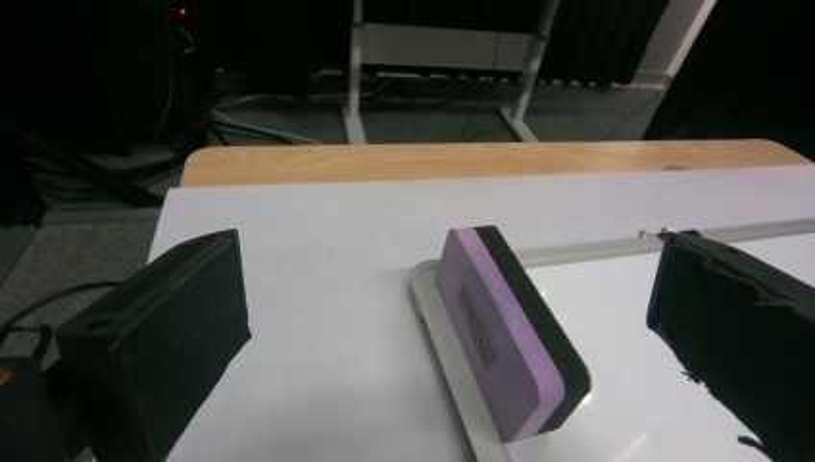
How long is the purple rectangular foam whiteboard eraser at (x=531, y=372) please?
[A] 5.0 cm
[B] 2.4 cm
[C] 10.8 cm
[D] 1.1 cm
[C]
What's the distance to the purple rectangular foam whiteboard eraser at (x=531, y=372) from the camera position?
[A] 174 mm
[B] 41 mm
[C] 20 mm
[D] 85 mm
[A]
